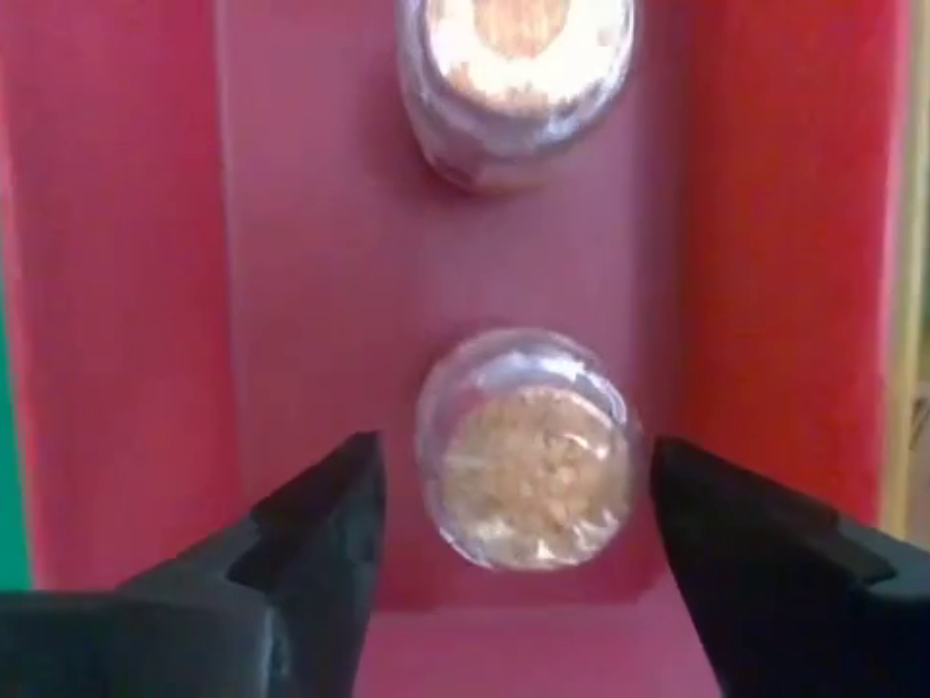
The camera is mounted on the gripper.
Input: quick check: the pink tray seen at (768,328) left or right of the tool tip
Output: To line up with the pink tray seen at (768,328), the gripper must shift right.
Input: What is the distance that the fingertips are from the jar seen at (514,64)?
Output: Straight-line range from the fingertips to the jar seen at (514,64): 63 mm.
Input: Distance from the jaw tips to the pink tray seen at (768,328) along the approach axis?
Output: Looking down the gripper's axis, the fingertips are behind the pink tray seen at (768,328) by 24 mm.
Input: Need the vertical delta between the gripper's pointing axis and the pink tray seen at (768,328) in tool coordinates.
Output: To line the gripper up with the pink tray seen at (768,328) in its own frame, it must move 16 mm up.
